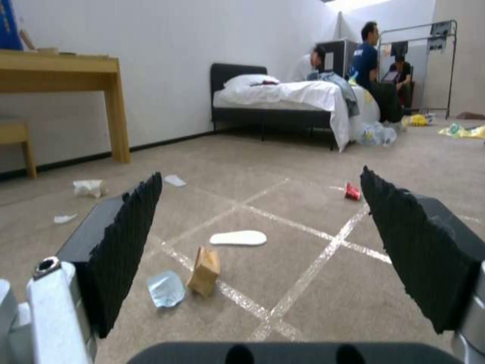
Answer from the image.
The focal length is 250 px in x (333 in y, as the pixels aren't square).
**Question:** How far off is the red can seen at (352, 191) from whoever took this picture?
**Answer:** 152.0 centimeters or so.

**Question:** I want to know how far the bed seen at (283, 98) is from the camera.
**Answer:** 295.7 centimeters, roughly.

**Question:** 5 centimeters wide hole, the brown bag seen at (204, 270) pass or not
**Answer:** no

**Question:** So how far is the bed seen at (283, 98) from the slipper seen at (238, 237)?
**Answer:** The distance is about 208.2 centimeters.

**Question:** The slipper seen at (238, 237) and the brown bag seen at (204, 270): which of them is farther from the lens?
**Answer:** Looks like the slipper.

